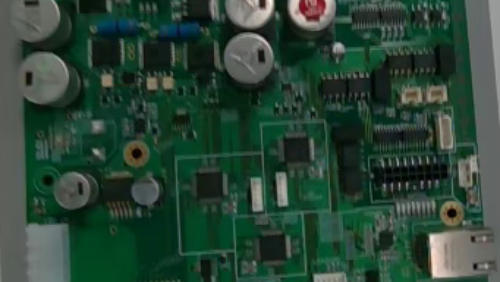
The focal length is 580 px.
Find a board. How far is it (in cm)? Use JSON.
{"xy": [370, 149], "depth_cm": 22.4}
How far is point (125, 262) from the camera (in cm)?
21.5
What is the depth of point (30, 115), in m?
0.215
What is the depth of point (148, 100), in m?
0.219
